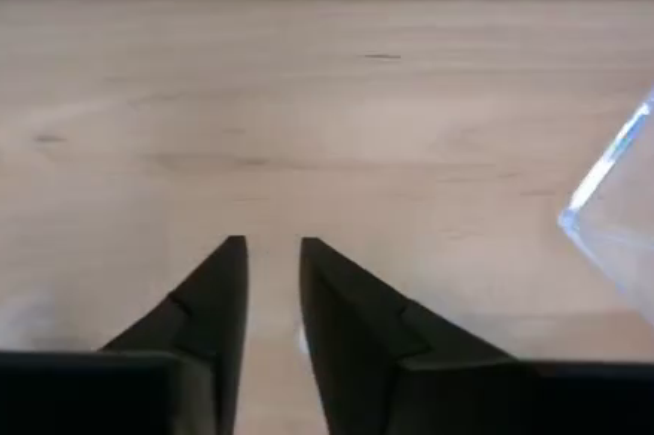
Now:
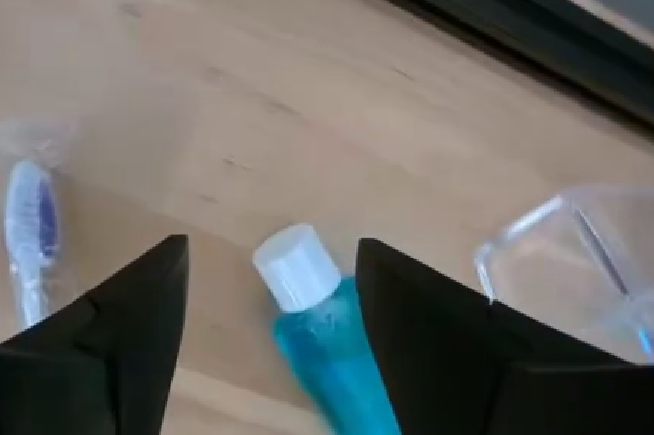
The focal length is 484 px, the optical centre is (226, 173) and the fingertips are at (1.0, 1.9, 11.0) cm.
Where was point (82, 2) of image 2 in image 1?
out of view
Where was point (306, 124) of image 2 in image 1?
[294, 166]
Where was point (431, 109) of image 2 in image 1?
[434, 81]
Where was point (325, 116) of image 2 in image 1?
[313, 147]
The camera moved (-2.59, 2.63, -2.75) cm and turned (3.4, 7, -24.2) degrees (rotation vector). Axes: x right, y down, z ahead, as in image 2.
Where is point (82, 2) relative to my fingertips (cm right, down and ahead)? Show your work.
In image 1: out of view, so can't triangulate
Estimated depth ≈ 14.5 cm
Right of the camera = (x − centre x) × depth / focal length = (82 − 226) × 14.5 / 484 = -4.3 cm
Down from the camera = (y − centre y) × depth / focal length = (2 − 173) × 14.5 / 484 = -5.1 cm
Offset = (right, down, depth) − fingertips = (-4.3, -5.1, 14.5) − (1.0, 1.9, 11.0) = (-5.3, -7.0, 3.5) cm
Is that point where the fingertips would close? no
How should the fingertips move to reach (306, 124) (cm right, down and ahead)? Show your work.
In image 1: (294, 166)
Lens distortion: small
With the camera's turn undone = (294, 166) rotated by (-3.4, -7, 24.2) degrees = (227, 210)
Shift in y = 210 − 124 = 86 px
Pixels from centre = 210 − 173 = 37 px
Depth = (focal length × move down − pixels from centre × move ahead) / shift = (484 × 2.63 − 37 × (-2.75)) / 86 = (1272.92 − (-101.75)) / 86 = 1374.67 / 86 = 16.0 cm
Right of the camera = (x − centre x) × depth / focal length = (306 − 226) × 16.0 / 484 = 2.6 cm
Down from the camera = (y − centre y) × depth / focal length = (124 − 173) × 16.0 / 484 = -1.6 cm
Offset = (right, down, depth) − fingertips = (2.6, -1.6, 16.0) − (1.0, 1.9, 11.0) = (1.6, -3.5, 5.0) cm
Is that point where the fingertips would close? no
